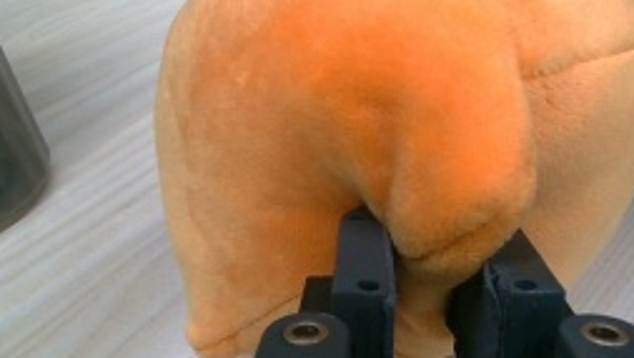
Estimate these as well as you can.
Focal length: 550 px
Query: From where this photo was taken, how far away is the spot at pixel (x=627, y=173)?
Result: I'd estimate 9.6 cm.
Query: From the camera, how far is the spot at pixel (x=174, y=86)?
Result: Looks like 10.1 cm.
Query: What distance separates the spot at pixel (x=139, y=136) from the camera?
Result: 23.9 cm or so.
